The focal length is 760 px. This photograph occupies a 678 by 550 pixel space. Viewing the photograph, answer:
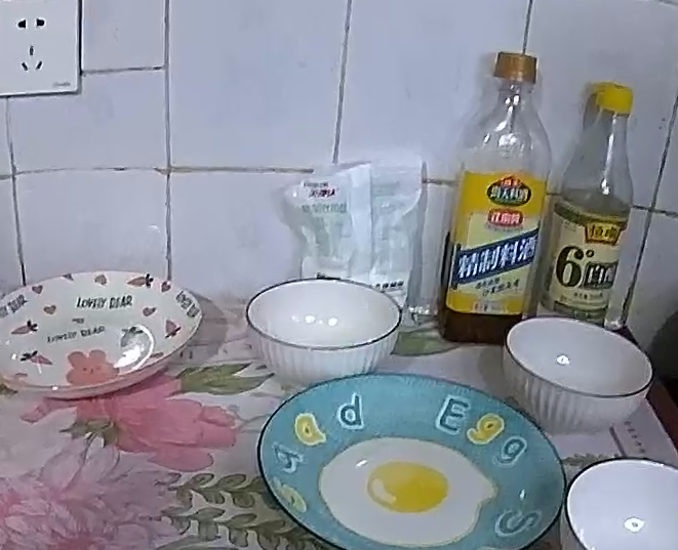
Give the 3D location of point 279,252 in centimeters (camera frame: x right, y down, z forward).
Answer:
(-5.6, -2.2, 72.2)

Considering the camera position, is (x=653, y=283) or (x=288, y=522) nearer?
(x=288, y=522)

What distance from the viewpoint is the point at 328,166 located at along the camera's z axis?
671mm

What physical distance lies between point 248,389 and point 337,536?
192 millimetres

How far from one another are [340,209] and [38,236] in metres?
0.295

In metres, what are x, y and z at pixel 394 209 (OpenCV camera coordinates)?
(0.048, -0.059, 0.677)

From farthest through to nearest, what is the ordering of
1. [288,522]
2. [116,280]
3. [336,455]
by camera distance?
[116,280]
[336,455]
[288,522]

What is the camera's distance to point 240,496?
0.477 metres

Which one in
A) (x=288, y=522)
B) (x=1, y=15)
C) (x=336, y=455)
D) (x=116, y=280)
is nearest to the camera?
(x=288, y=522)

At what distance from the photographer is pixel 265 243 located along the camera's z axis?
0.718 metres

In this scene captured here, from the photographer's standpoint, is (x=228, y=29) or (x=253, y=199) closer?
(x=228, y=29)

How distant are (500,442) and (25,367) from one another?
387 millimetres

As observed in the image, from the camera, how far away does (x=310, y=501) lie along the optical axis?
46.4 centimetres

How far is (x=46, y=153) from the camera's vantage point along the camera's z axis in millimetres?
676

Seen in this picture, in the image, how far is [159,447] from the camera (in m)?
0.521

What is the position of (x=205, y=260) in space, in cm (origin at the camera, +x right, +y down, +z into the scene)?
(-12.6, -1.6, 72.4)

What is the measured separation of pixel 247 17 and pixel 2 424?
1.270 feet

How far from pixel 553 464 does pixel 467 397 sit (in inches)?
3.69

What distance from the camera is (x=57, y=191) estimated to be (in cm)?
69.0

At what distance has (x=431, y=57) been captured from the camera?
2.123ft

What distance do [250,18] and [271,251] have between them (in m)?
0.221

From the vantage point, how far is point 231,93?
0.660 metres

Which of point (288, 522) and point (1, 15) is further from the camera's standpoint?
point (1, 15)
